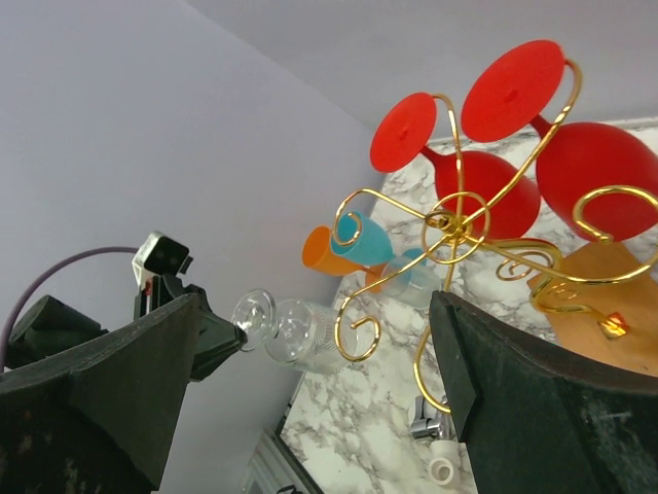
Can you tell if pixel [633, 420] is closer to the camera than pixel [400, 304]? True or false?
true
Can you tell if pixel [508, 271] is closer to the camera than pixel [529, 466]? True or false?
false
Can you tell if pixel [215, 460] is closer to the camera than pixel [625, 68]? True or false?
false
Estimate how far from the lens pixel [227, 94] is. Answer in m. Just the number.
0.779
Any idea how far pixel [400, 304] is from pixel [529, 466] (m)? Just the number.
0.688
